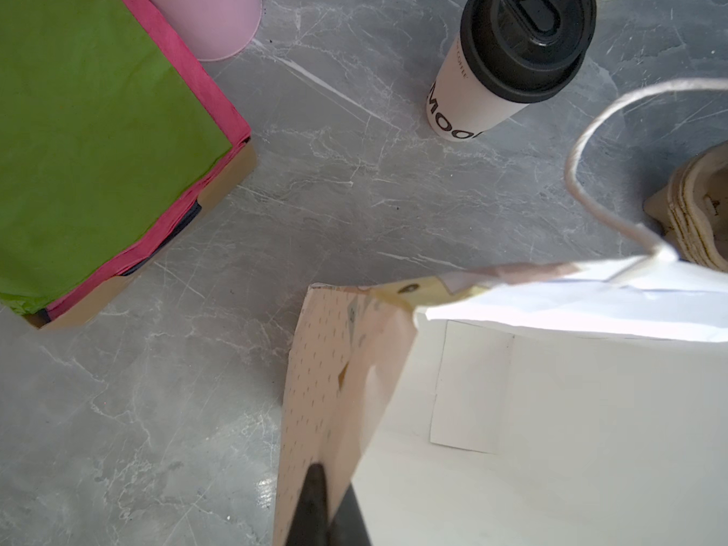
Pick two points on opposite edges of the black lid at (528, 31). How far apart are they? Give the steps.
Real size: about 8.3 cm
Edge pixels: (463, 12), (586, 48)
Apparent size = sqrt((586 - 463)^2 + (48 - 12)^2) = 128 px
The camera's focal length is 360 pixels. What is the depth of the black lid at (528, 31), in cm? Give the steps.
Distance = focal length * real size / apparent size = 360 * 8.3 / 128 = 23.3 cm
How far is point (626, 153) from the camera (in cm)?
37.8
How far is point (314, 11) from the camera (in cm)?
34.9
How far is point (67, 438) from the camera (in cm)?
31.3
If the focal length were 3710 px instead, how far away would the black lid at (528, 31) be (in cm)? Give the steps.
Distance = focal length * real size / apparent size = 3710 * 8.3 / 128 = 240.6 cm
